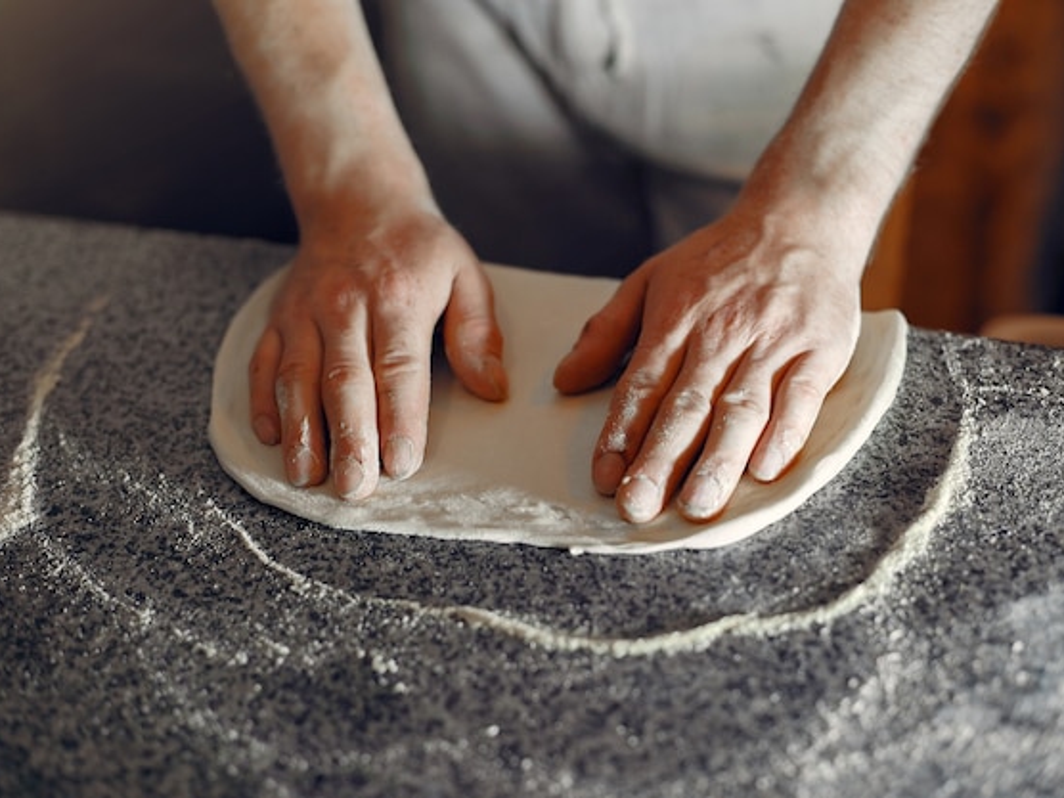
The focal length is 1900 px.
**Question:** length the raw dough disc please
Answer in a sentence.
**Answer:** The real-world length of the raw dough disc comes to approximately 330 mm.

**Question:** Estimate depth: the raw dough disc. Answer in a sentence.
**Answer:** The range from the camera to the raw dough disc is 952 mm.

